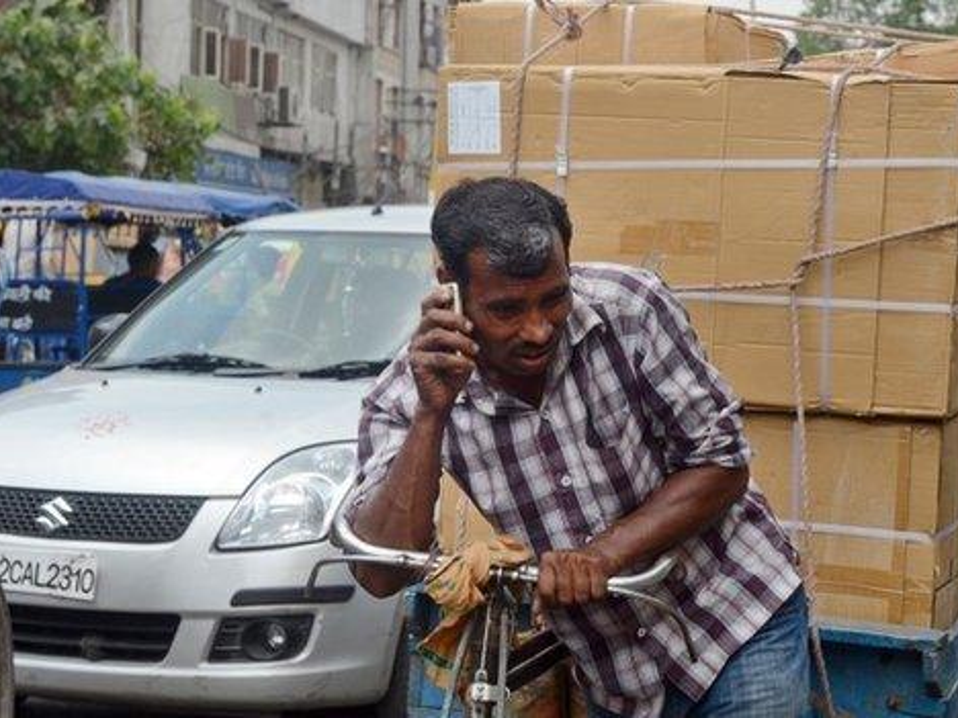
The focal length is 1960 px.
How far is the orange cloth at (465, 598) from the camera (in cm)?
271.5
